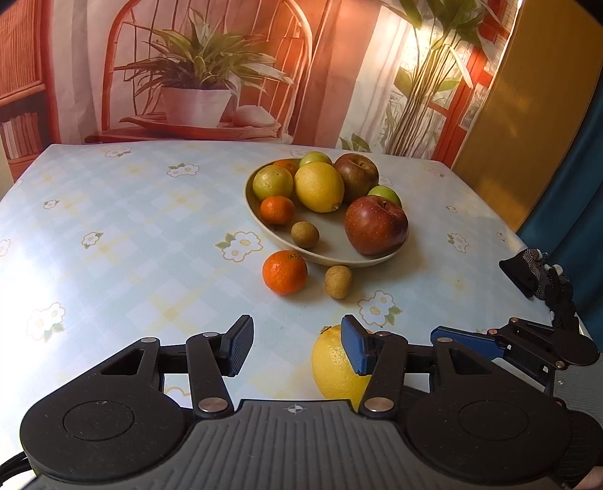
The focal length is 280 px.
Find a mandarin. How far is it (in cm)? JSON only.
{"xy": [285, 271], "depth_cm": 22.7}
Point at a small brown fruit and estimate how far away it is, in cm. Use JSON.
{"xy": [338, 282], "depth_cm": 24.0}
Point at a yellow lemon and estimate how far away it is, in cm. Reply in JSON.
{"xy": [334, 368], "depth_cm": 14.6}
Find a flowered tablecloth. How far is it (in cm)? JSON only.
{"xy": [113, 234], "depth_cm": 25.0}
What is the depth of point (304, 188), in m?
0.302
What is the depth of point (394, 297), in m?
0.270
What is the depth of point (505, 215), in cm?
71.9
